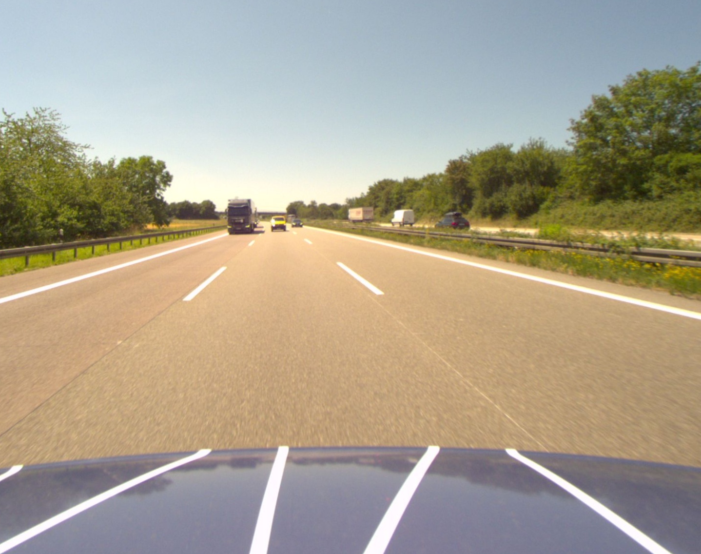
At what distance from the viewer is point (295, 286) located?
10823 mm

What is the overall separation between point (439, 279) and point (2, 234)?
21.0 meters

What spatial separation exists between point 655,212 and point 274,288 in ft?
128

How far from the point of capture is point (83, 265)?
16320mm

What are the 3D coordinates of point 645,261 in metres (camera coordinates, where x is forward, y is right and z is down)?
(11.05, 6.39, -0.42)

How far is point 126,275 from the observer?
520 inches

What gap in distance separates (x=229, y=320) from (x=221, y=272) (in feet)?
21.9

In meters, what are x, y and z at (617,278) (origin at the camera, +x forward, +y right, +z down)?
(11.24, 5.92, -0.04)

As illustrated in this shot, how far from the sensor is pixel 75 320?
23.7 ft

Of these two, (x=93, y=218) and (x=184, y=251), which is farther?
(x=93, y=218)

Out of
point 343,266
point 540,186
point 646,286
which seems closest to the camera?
point 646,286

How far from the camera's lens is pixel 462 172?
75.8m

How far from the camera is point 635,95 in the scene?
48.4 meters

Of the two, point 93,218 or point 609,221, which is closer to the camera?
point 93,218

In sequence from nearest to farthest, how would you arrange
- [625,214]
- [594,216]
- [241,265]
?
1. [241,265]
2. [625,214]
3. [594,216]

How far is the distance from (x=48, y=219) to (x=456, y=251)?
24.0 metres

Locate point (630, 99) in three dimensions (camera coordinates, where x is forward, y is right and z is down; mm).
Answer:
(44502, 25699, -16831)

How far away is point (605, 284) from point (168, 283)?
1048 cm

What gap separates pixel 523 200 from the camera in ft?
189

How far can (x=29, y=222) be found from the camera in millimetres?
22346

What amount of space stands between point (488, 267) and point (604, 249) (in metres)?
2.92

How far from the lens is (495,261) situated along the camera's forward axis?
626 inches

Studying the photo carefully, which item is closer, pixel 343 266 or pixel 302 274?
pixel 302 274
